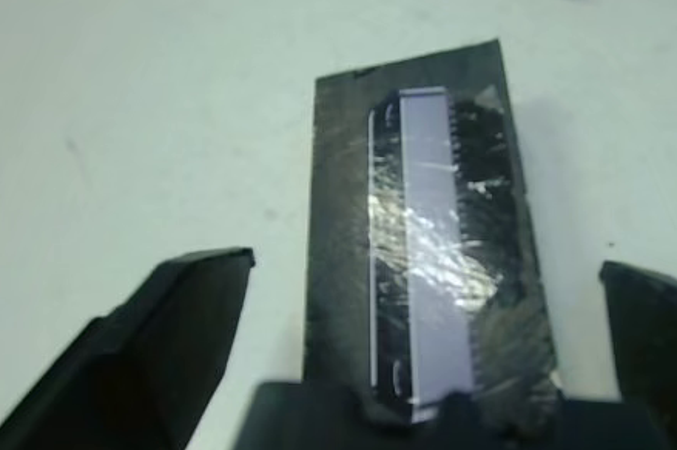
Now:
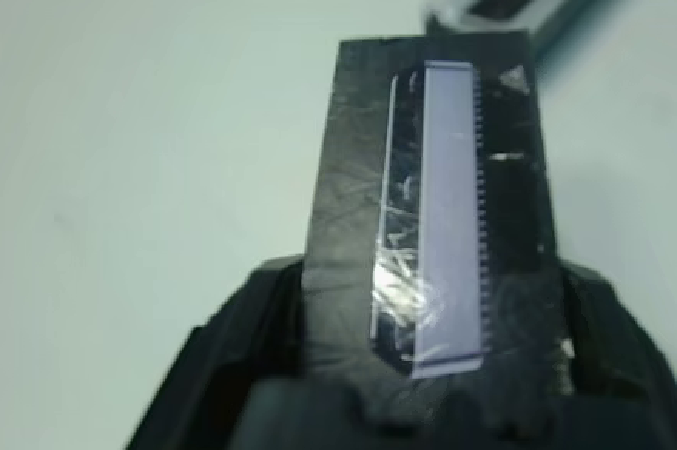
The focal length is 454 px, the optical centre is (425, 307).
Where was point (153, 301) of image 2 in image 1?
[154, 220]
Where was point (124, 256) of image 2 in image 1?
[127, 174]
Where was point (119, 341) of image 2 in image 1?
[122, 262]
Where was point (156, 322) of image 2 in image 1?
[156, 243]
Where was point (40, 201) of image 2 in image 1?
[52, 121]
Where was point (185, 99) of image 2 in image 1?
[190, 2]
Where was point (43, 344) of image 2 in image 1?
[54, 265]
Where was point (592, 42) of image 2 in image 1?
out of view
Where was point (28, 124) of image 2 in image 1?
[42, 43]
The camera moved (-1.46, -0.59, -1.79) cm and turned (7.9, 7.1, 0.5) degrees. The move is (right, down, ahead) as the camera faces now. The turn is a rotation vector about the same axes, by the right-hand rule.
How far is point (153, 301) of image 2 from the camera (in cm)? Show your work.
In image 1: (154, 220)
Lens distortion: small
Without the rotation = (154, 220) rotated by (-7.9, -7.1, -0.5) degrees = (76, 282)
Disparity in x = 76 - 153 = -77 px
Pixels from centre = 76 - 425 = -349 px
Depth = (focal length * move right - pixels from centre * move ahead) / disparity = (454 * (-1.46) - (-349) * (-1.79)) / (-77) = (-662.84 - 624.71) / (-77) = -1287.55 / (-77) = 16.7 cm
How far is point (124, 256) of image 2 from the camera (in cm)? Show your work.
In image 1: (127, 174)
Lens distortion: small
Without the rotation = (127, 174) rotated by (-7.9, -7.1, -0.5) degrees = (49, 234)
Disparity in x = 49 - 124 = -75 px
Pixels from centre = 49 - 425 = -376 px
Depth = (focal length * move right - pixels from centre * move ahead) / disparity = (454 * (-1.46) - (-376) * (-1.79)) / (-75) = (-662.84 - 673.04) / (-75) = -1335.88 / (-75) = 17.8 cm
